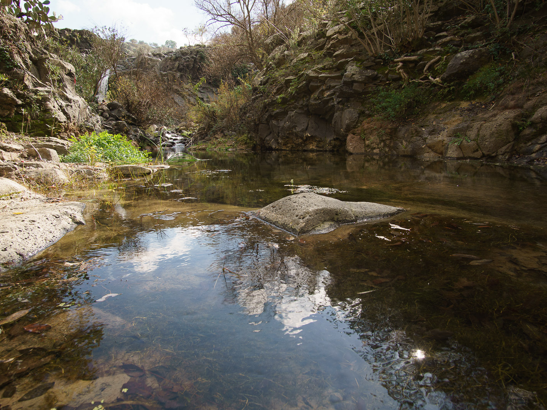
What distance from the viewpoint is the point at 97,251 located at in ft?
9.07

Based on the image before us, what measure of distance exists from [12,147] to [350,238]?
865 cm

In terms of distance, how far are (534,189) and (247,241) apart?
5.11 meters

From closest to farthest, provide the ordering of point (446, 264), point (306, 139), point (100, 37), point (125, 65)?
1. point (446, 264)
2. point (306, 139)
3. point (100, 37)
4. point (125, 65)

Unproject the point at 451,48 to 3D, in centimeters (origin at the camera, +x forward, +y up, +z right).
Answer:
(1144, 633, 716)

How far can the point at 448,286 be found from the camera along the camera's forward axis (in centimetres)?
200

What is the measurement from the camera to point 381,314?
1.77 meters

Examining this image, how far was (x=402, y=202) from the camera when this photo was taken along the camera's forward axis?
4.43 meters

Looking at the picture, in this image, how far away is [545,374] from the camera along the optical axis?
127cm

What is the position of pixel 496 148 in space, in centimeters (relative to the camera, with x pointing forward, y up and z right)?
(855, 170, 670)

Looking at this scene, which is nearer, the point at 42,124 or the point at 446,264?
the point at 446,264

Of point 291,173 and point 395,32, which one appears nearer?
point 291,173

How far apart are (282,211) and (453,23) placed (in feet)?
46.0

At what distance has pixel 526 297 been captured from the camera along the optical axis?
1.81 m

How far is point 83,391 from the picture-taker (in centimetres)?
126

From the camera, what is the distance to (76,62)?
57.3 feet

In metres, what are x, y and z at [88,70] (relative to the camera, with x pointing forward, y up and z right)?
(18.16, 8.62, -11.91)

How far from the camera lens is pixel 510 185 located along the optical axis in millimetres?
5261

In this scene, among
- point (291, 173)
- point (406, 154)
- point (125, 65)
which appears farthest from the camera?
point (125, 65)

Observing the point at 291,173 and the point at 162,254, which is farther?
the point at 291,173

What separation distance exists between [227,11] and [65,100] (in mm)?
12782

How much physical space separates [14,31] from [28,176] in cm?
856

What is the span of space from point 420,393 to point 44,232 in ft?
11.6
